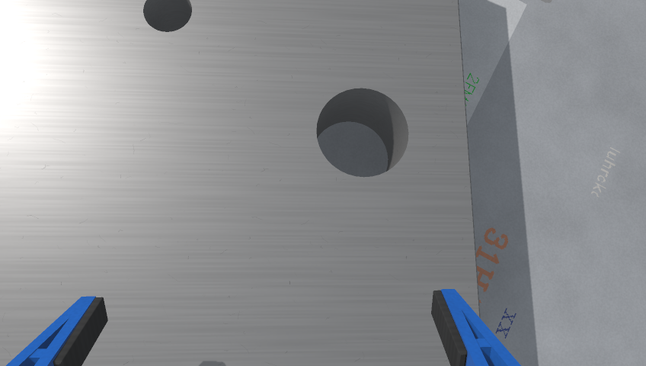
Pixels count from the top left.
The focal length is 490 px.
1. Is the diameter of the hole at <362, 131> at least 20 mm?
Yes
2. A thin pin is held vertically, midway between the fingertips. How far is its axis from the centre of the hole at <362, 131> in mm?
61 mm
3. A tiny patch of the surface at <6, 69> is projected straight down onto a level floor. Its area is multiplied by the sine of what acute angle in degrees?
90°
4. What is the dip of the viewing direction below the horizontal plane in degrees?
77°
